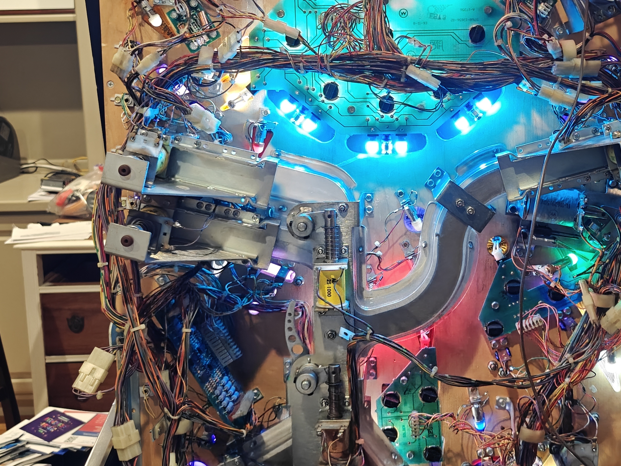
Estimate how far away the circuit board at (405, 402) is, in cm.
96.6
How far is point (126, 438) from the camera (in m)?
0.934
